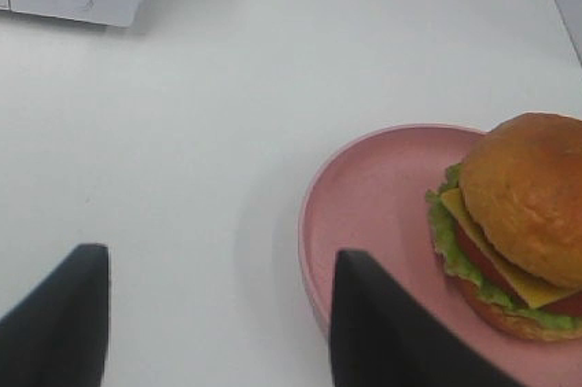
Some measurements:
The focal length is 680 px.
Give the along-axis distance from the fingertip plane to the burger located at 559,205. Use cm.
=> 19.3
Is the target, the burger located at 559,205, left or right of where the fingers are?
=> right
What's the horizontal offset of the pink plate located at 380,210 from the tool tip in this view in cm? Positive means right.
=> 9.8
Is the gripper going to be short of the pink plate located at 380,210 even after moving 60 cm in the direction it points? Return a boolean.
=> False
